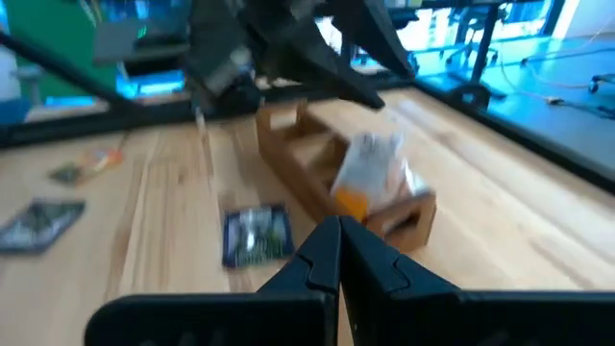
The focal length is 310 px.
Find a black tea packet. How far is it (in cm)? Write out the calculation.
Pixel: (257, 226)
Endpoints: (223, 242), (289, 228)
Size in the image = √((289 - 223)² + (242 - 228)²) = 67 px
True size ≈ 6.4 cm
Distance from the camera = focal length × true size / size in the image = 310 × 6.4 / 67 = 29.6 cm
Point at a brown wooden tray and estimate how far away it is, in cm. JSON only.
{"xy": [302, 147], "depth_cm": 36.2}
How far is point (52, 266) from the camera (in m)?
0.280
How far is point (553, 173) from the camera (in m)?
0.379
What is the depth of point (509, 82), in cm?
296.9
